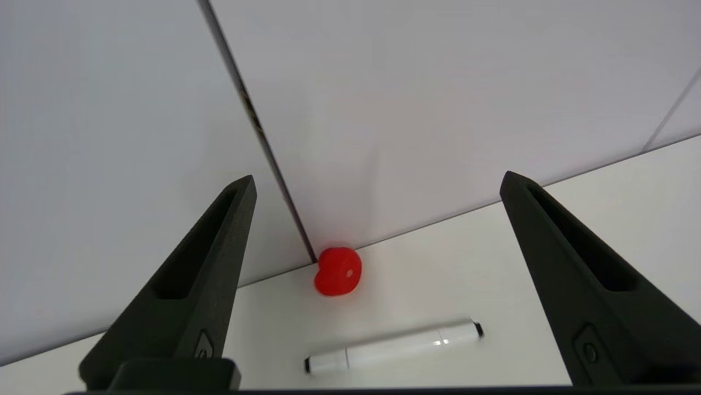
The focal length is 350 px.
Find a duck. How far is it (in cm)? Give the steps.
Location: (338, 270)
Endpoints: (334, 296), (344, 247)
Size in the image = sqrt((344 - 334)^2 + (296 - 247)^2) = 50 px
Physical size ≈ 5.0 cm
Distance from the camera = focal length * physical size / size in the image = 350 * 5.0 / 50 = 35.0 cm
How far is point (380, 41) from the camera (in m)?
0.224
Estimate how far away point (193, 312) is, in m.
0.071
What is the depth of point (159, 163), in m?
0.245
